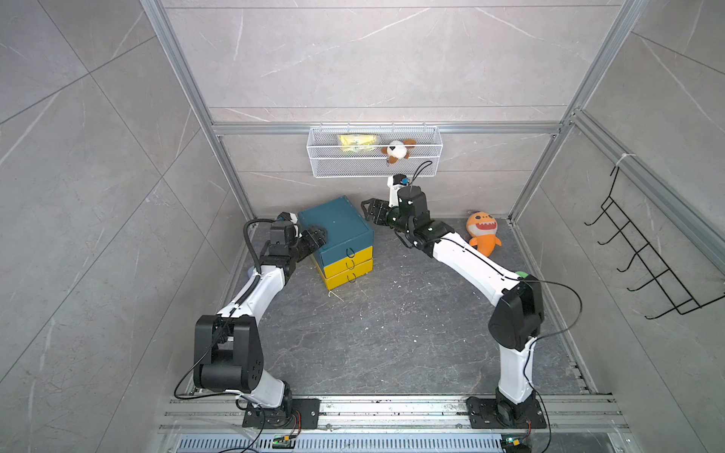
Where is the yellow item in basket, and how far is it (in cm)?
(348, 143), 85.5 cm
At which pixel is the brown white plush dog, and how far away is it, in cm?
(396, 150), 87.2 cm
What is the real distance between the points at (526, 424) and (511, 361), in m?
0.302
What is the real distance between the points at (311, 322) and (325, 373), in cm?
17.0
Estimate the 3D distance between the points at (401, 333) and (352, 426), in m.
0.294
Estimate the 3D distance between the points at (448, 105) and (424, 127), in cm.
9.7
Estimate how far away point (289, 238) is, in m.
0.708
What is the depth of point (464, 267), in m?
0.576
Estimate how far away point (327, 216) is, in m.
0.932
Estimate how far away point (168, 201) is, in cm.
76.9
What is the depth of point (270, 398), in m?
0.602
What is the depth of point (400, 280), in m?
1.030
